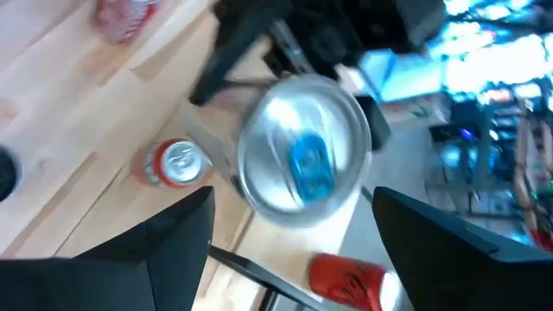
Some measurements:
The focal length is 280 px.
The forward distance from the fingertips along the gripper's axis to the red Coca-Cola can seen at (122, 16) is 11.3 inches.
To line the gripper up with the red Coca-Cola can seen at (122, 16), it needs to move 7.9 inches left.
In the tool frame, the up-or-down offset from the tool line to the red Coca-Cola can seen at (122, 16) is 3.6 inches up.
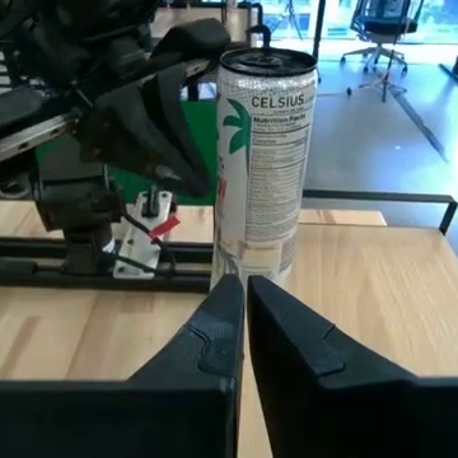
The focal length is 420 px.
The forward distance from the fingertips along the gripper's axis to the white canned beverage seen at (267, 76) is 5.6 inches.
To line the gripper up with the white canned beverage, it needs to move 0.7 inches right.
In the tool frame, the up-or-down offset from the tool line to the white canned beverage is 2.1 inches up.
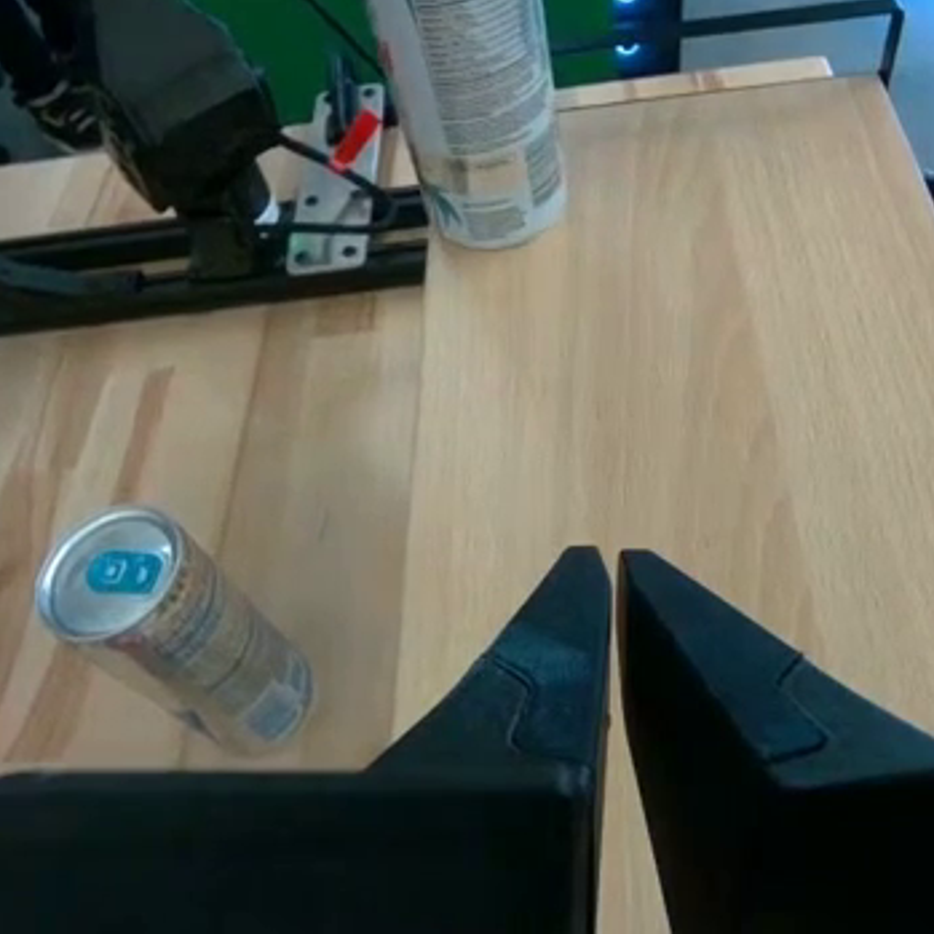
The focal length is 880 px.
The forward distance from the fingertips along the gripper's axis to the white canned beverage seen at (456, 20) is 7.8 inches.
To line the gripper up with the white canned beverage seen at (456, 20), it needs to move 1.5 inches left.
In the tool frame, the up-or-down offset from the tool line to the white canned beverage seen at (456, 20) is 3.3 inches up.
